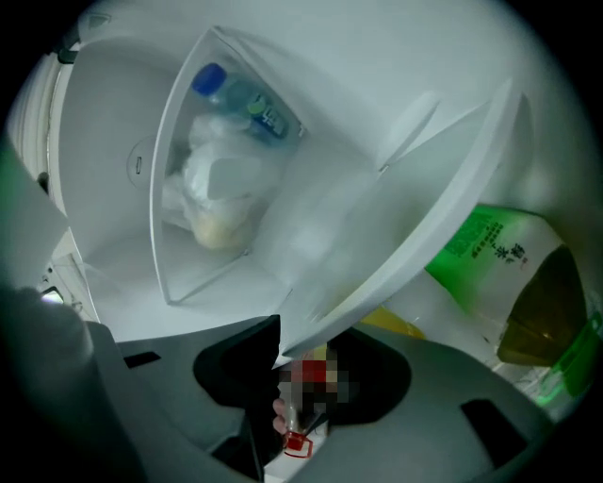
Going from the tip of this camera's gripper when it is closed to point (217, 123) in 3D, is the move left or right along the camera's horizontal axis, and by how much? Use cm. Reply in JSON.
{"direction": "left", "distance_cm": 10.2}

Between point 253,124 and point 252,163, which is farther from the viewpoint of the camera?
point 252,163

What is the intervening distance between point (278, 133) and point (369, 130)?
0.544ft

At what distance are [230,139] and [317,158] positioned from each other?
0.668ft

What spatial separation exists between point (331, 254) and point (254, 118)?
0.312 metres

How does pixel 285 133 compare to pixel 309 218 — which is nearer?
pixel 285 133

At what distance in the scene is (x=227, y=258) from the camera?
390mm

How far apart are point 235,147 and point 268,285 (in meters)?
0.347

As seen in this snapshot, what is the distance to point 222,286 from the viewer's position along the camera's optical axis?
322mm

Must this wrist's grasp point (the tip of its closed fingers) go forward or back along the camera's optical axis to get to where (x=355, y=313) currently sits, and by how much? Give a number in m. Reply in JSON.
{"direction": "back", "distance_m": 0.050}

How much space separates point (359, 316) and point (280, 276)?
15.66 inches

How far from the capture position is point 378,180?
256mm

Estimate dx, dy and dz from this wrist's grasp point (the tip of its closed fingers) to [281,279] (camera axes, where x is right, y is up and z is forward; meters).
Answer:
(-0.056, -0.061, 0.332)

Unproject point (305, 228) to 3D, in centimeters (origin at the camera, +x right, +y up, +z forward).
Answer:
(1.2, 3.8, 36.5)

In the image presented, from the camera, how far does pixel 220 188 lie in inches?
7.93

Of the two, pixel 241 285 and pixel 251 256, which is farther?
pixel 251 256

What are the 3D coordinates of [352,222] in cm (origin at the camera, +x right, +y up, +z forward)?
(12.0, 5.0, 31.8)

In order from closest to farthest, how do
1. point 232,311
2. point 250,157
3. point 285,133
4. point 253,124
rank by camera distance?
point 253,124, point 250,157, point 285,133, point 232,311

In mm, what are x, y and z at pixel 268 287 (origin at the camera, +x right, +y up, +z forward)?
(-95, -126, 397)

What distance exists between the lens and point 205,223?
0.806ft

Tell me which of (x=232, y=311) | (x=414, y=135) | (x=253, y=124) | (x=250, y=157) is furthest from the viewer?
(x=232, y=311)

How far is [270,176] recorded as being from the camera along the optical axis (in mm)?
308

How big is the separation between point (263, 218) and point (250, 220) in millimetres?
57

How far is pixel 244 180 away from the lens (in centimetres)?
23.9

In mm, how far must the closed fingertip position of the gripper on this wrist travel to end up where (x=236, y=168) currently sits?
223

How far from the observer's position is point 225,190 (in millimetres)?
213

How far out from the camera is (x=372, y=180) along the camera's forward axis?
10.80 inches
